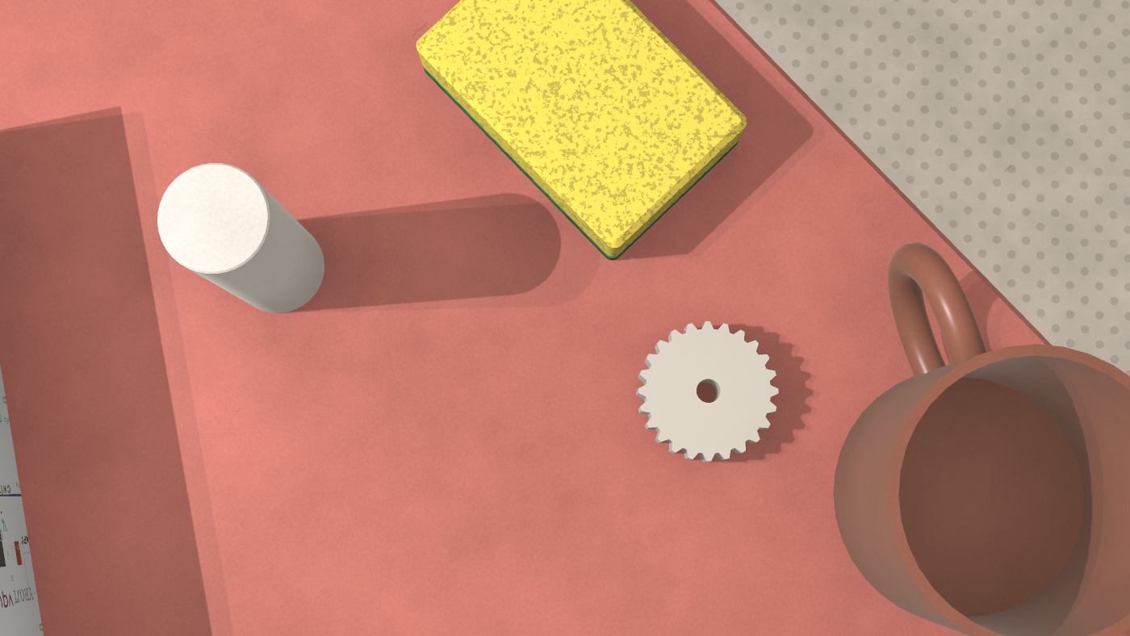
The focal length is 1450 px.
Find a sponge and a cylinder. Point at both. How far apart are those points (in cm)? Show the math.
Sponge: pixel (585, 106), depth ≈ 44.3 cm
Cylinder: pixel (240, 238), depth ≈ 37.9 cm
Gap in the image plane ≈ 10.1 cm
Depth gap = 44.3 - 37.9 = 6.4 cm
Straight-line distance = sqrt(gap in the image plane^2 + depth gap^2) = sqrt(10.1^2 + 6.4^2) = 12.0 cm
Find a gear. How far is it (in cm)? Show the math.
Location: (729, 380)
Edge pixels: (644, 398), (769, 384)
Apparent size = sqrt((769 - 644)^2 + (398 - 384)^2) = 126 px
Physical size ≈ 3.9 cm
Distance from the camera = focal length * physical size / apparent size = 1450 * 3.9 / 126 = 44.9 cm
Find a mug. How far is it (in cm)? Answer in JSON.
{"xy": [989, 475], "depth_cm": 45.2}
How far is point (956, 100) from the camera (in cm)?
113.6
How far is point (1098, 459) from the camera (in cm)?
43.4
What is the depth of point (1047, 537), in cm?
45.0
